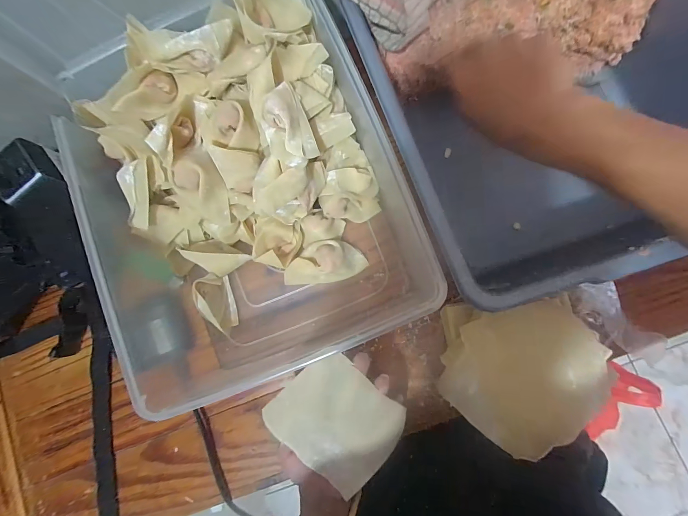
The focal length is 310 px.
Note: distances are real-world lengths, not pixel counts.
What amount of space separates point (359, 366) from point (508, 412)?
14.5cm

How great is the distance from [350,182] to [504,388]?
263 mm

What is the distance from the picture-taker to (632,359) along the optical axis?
908mm

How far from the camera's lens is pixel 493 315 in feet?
0.978

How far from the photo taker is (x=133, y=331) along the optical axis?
33.1cm

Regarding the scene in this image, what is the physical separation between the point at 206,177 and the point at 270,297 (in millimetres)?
160

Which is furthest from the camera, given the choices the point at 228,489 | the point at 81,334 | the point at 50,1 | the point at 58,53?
the point at 81,334

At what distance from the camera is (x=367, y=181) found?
36.7cm

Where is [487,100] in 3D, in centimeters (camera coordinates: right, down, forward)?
(11.8, -12.9, 25.6)

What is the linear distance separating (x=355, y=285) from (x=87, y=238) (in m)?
0.272

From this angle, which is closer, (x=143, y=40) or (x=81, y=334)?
(x=143, y=40)

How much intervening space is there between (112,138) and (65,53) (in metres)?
0.085

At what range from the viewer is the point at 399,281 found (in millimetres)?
375

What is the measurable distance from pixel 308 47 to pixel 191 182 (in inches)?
6.92

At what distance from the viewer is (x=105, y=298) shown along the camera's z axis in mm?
280

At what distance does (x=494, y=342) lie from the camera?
11.64 inches

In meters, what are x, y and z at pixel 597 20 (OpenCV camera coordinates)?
(0.249, -0.234, 0.307)

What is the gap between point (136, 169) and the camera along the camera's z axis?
32.9 centimetres

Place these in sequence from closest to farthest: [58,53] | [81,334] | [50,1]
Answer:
[50,1] < [58,53] < [81,334]

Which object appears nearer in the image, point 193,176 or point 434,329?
point 193,176

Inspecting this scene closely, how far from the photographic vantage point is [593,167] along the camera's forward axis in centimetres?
22.7

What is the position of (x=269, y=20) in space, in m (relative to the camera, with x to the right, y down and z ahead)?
(-0.078, -0.250, 0.329)

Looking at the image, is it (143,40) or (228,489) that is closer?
(143,40)
